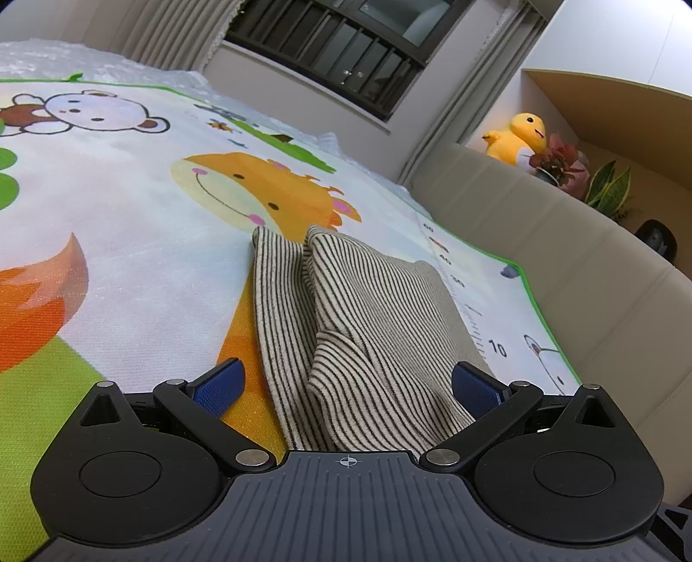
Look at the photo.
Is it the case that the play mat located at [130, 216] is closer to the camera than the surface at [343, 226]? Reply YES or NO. YES
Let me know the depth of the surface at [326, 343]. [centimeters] 15.2 centimeters
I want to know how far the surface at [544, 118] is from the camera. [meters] 1.229 meters
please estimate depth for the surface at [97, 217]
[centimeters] 16.2 centimeters
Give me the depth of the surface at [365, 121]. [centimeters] 195.7 centimeters
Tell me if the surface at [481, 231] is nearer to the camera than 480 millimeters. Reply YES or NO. NO
